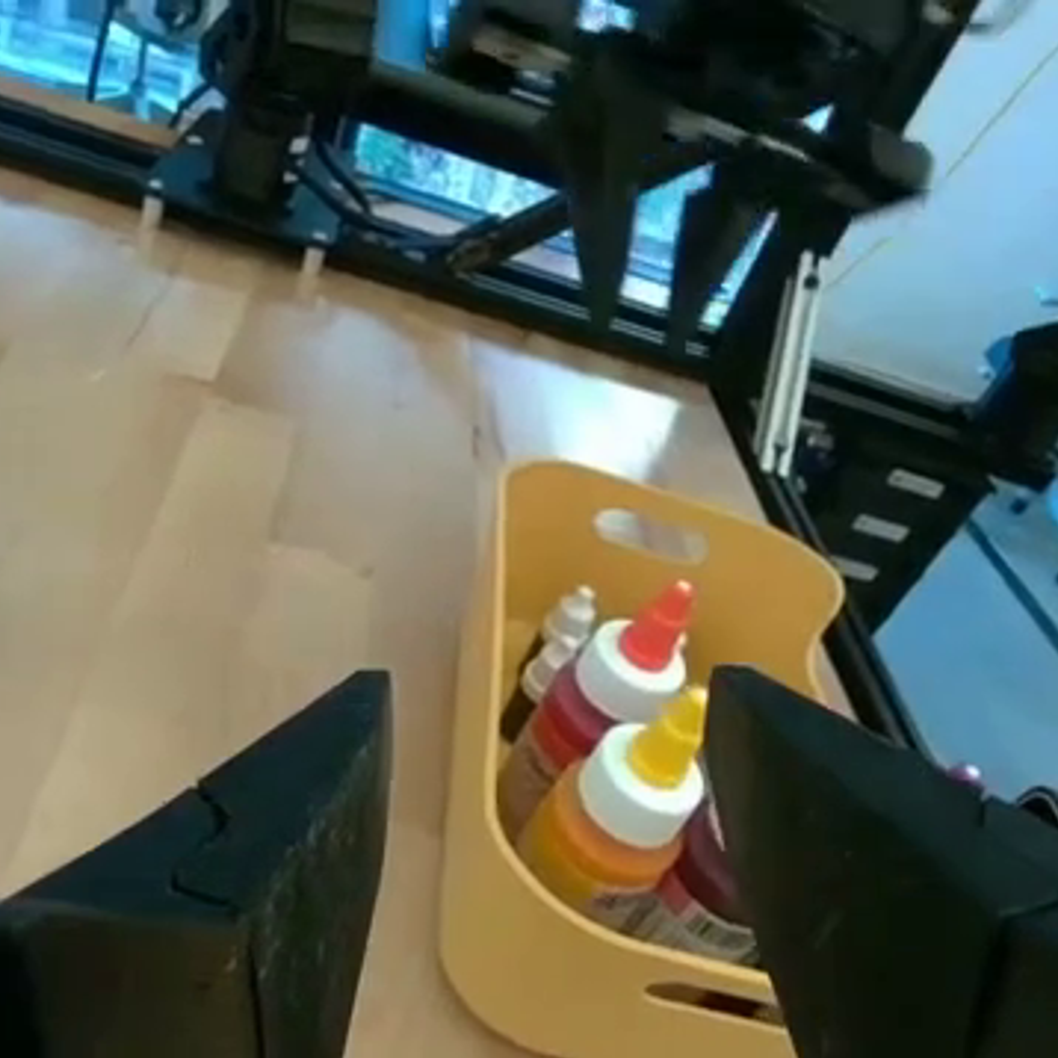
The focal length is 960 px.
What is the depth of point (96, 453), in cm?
42.3
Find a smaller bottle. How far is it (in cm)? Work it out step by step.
Location: (598, 846)
Endpoints: (587, 760), (681, 836)
Size in the image = √((681 − 587)² + (836 − 760)²) = 121 px
Real size ≈ 2.9 cm
Distance = focal length × real size / size in the image = 960 × 2.9 / 121 = 23.0 cm
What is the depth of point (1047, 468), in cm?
74.6
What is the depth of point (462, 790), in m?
0.288
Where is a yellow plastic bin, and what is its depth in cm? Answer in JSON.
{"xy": [580, 991], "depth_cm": 23.7}
